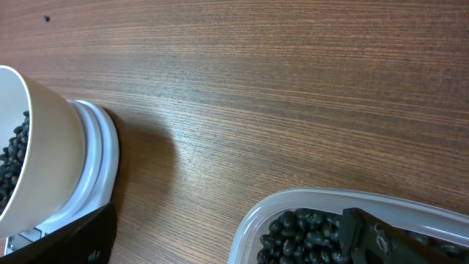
(1) How far are the gripper fingertips from the scale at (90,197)? Tell me briefly.
Solution: 22.0 centimeters away.
(2) To center the gripper on the bowl at (54,158), go left or right? Tell me briefly.
Solution: Left.
(3) How far in front of the tool tip does the bowl at (54,158) sit along the gripper's pointing direction, ignoring sideways offset? Answer in a sentence.
Solution: I'd say 10.0 centimeters.
